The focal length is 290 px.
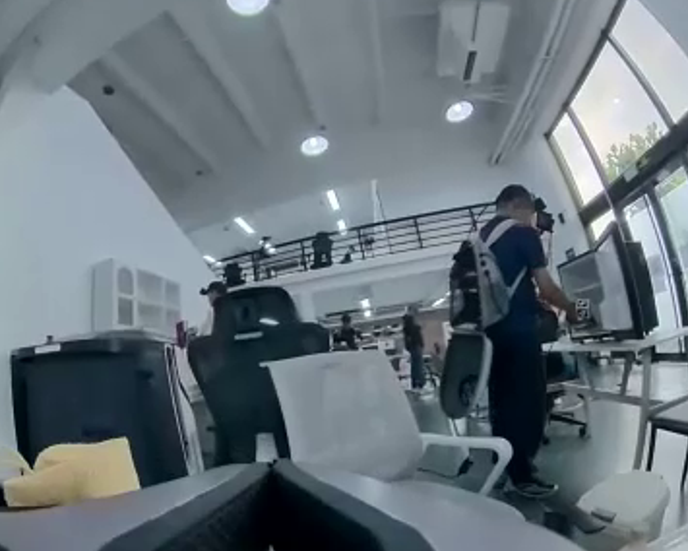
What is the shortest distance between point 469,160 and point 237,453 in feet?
21.03

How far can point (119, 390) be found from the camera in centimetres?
73.2

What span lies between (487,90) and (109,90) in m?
6.12

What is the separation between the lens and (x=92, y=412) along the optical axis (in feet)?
2.16

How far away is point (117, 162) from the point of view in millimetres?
2458

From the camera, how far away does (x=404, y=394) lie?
3.079ft

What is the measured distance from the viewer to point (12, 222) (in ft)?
2.42

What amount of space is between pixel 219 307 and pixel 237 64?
486.5 cm

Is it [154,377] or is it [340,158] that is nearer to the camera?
[154,377]

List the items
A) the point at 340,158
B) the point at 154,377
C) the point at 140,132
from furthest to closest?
the point at 340,158 > the point at 140,132 > the point at 154,377

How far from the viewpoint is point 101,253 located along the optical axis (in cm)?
198.5

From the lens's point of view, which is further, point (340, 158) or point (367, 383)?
point (340, 158)

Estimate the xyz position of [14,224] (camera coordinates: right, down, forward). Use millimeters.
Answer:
(-1323, -283, 746)

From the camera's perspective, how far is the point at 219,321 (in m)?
0.93

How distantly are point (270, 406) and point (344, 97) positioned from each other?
5432 millimetres

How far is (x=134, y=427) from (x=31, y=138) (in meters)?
1.43

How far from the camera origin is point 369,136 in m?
5.79

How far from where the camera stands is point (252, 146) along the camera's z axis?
17.773 ft

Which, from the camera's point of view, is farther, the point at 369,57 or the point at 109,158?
the point at 369,57

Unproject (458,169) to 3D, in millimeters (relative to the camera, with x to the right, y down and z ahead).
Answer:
(2288, -2086, 5831)

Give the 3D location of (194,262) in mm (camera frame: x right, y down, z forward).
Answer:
(-1927, -209, 3518)

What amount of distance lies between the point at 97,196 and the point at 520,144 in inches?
259.21

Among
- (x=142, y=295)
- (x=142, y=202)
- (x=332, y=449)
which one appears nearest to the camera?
(x=332, y=449)
